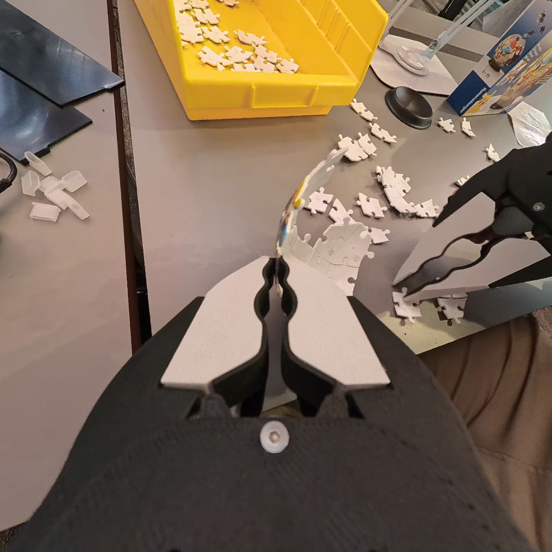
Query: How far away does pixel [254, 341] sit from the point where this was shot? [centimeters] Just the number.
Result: 7.5
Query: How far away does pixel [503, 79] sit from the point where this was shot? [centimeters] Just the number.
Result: 38.2
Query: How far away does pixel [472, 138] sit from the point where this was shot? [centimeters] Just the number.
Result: 41.7
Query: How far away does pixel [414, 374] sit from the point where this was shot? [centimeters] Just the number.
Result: 6.5
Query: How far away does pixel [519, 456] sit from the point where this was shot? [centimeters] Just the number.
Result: 24.3
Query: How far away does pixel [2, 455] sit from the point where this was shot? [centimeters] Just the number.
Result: 13.0
